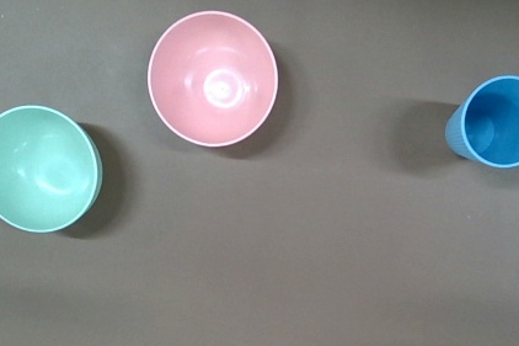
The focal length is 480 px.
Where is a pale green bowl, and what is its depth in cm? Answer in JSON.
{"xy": [37, 161], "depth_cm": 53.6}
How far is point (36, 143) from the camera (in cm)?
52.6
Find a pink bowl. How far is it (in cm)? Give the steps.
Pixel: (212, 69)
Edge pixels: (212, 11), (212, 145)
Apparent size = 145 - 11 = 134 px
Physical size ≈ 13.2 cm
Depth = focal length * physical size / apparent size = 480 * 13.2 / 134 = 47.3 cm
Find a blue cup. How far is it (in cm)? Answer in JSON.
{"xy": [501, 127], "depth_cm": 51.1}
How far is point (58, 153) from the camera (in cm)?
53.7
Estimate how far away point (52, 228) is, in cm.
50.8
